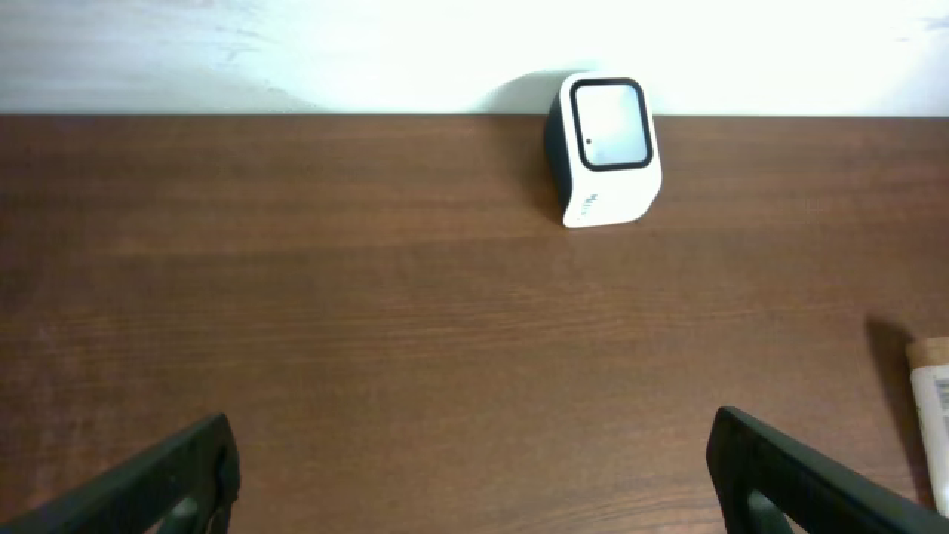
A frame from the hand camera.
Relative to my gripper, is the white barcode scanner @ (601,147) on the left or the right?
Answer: right
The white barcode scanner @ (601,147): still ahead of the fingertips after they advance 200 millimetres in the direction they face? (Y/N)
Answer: Y
